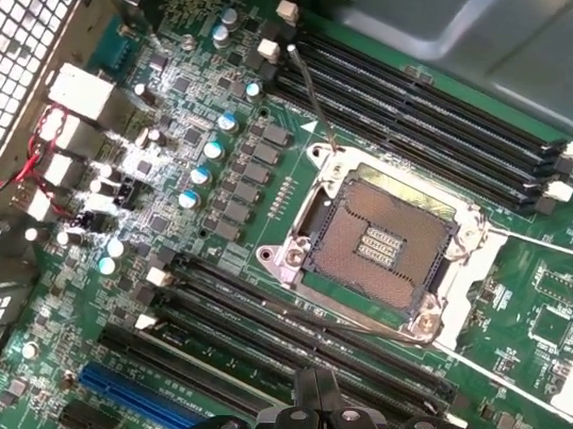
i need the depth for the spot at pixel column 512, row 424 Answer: About 7.8 inches
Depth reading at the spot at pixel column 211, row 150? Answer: About 7.9 inches
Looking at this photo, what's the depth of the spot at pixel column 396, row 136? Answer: About 8.1 inches
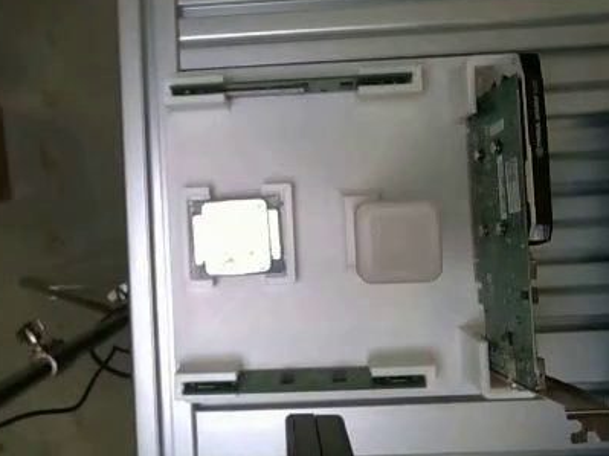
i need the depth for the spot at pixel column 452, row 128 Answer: About 13.8 inches
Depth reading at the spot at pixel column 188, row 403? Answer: About 14.2 inches
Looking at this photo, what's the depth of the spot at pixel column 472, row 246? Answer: About 13.8 inches
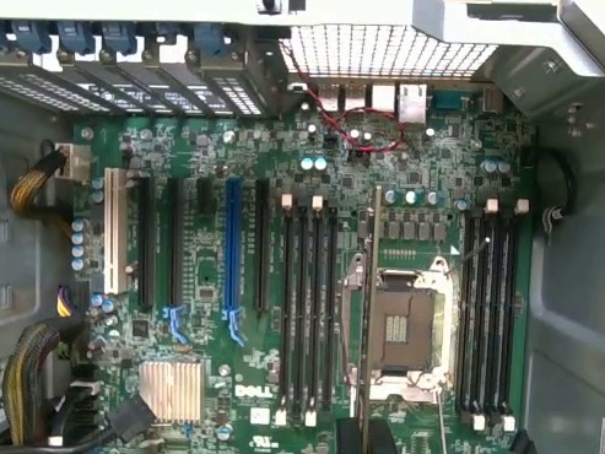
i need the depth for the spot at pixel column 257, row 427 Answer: About 13.6 inches
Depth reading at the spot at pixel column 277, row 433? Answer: About 13.6 inches
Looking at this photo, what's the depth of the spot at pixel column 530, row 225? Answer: About 13.0 inches
